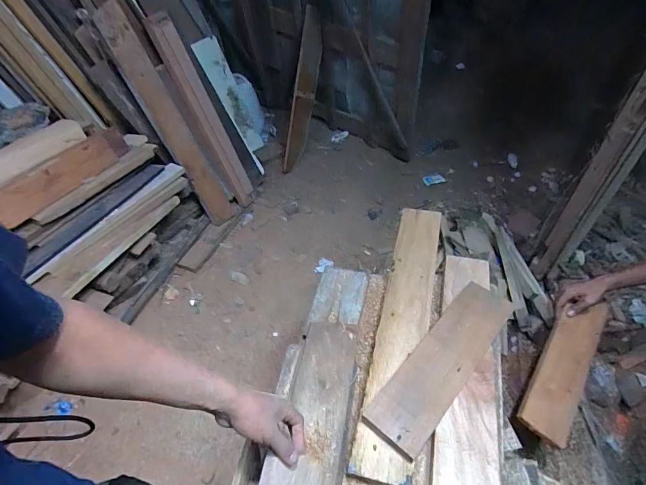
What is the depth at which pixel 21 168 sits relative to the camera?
140.8 centimetres

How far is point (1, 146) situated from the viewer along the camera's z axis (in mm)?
1494

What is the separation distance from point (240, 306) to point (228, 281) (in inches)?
5.91

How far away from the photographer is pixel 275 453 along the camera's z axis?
0.53m

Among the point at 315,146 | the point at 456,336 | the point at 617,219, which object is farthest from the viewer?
the point at 315,146

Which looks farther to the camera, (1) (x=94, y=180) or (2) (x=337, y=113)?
(2) (x=337, y=113)

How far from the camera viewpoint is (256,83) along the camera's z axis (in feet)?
8.12

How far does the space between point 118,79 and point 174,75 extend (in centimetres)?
23.0

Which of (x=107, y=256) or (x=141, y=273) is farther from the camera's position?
(x=141, y=273)

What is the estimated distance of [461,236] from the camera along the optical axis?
1.65 m

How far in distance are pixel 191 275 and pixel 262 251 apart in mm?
347

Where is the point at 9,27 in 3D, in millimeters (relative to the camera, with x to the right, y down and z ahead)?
(-1227, -841, 1475)

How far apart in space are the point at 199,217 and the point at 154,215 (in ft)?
1.16

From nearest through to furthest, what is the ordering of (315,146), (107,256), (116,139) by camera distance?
(107,256) → (116,139) → (315,146)

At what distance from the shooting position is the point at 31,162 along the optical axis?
1399 millimetres

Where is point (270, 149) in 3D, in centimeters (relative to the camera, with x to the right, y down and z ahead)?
(-32.8, -57.8, 233.8)

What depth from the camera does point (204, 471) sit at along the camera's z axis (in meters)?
1.21

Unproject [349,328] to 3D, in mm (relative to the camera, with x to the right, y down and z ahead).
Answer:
(55, 179, 783)

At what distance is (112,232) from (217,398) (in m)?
1.21

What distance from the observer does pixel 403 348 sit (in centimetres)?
77.0

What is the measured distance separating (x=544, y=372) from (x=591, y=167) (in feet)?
2.09

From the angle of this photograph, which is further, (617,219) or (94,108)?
(617,219)

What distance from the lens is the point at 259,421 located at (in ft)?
1.66
